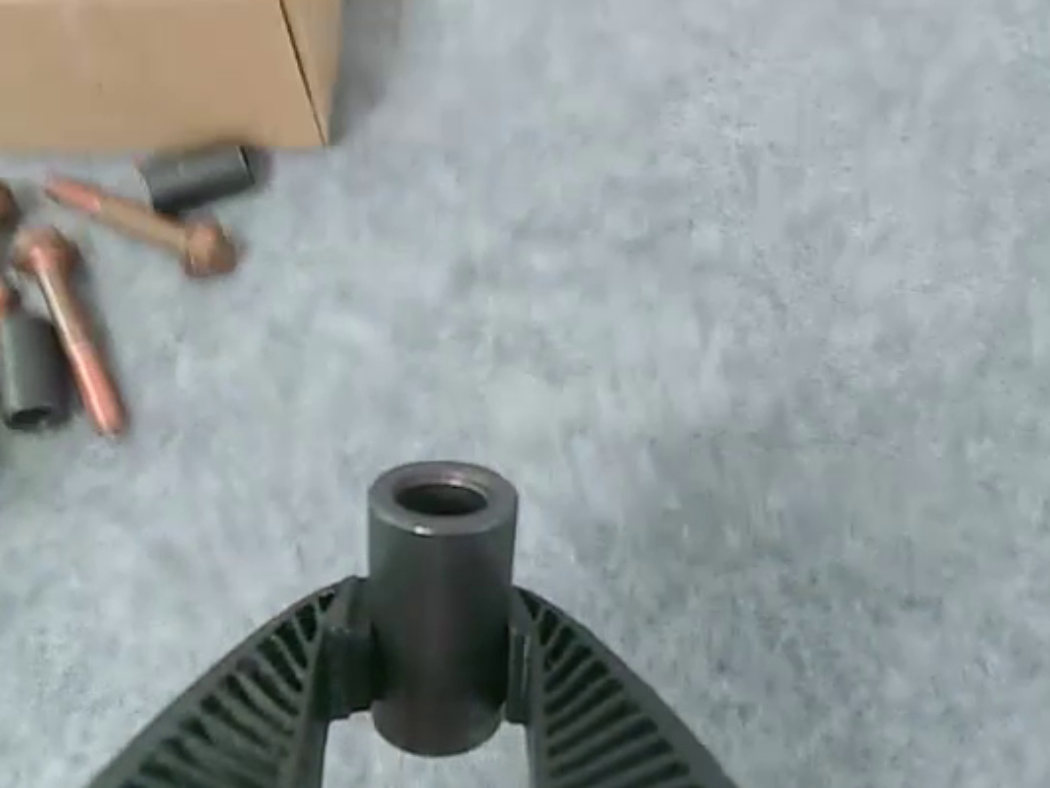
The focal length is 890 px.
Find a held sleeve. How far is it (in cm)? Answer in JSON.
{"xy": [440, 582], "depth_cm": 11.3}
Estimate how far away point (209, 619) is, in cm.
25.6
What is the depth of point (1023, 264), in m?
0.29
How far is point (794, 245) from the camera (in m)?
0.29
